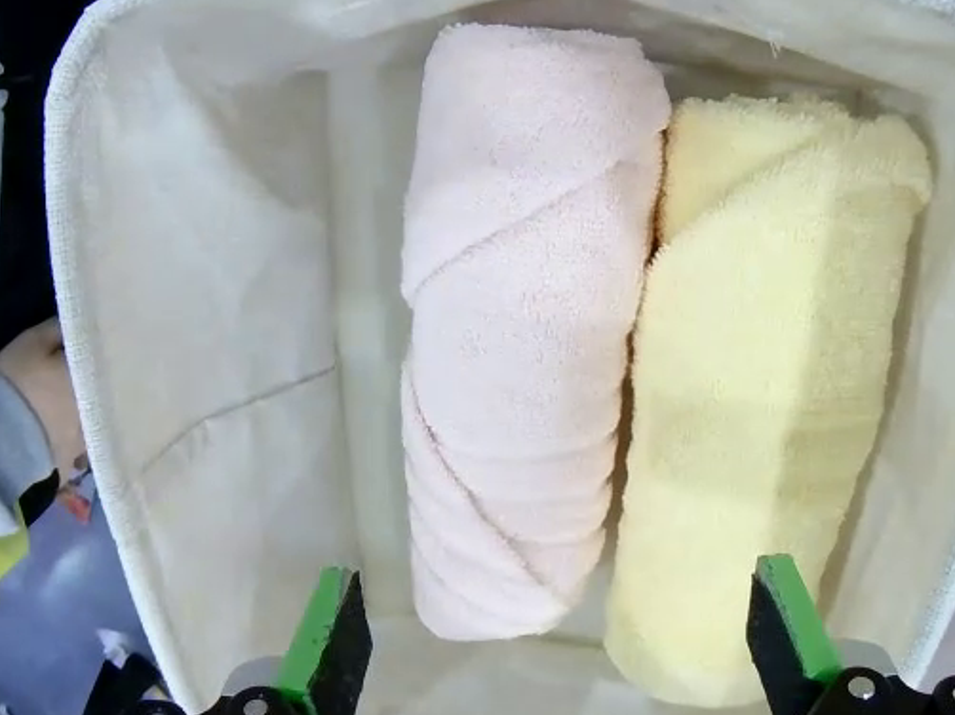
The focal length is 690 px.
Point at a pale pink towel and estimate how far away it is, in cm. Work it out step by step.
Position in the image: (510, 337)
Edges: (411, 320), (626, 351)
Size in pixels = √((626 - 411)² + (351 - 320)²) = 217 px
Real size ≈ 6.5 cm
Depth = focal length × real size / size in pixels = 690 × 6.5 / 217 = 20.7 cm
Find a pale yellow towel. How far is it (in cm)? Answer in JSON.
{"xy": [758, 394], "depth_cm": 18.9}
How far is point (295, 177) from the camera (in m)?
0.227
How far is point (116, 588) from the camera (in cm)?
158.2
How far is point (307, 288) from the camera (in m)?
0.248
